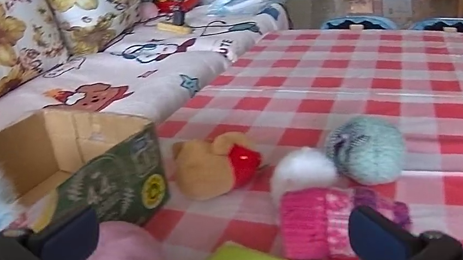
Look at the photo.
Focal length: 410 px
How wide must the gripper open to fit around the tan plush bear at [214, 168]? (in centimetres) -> About 5.9 centimetres, judging by the image.
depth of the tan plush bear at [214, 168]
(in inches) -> 16.3 inches or so.
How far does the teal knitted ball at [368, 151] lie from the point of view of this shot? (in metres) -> Approximately 0.406 metres.
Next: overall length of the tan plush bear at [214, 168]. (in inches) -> About 3.9 inches, I think.
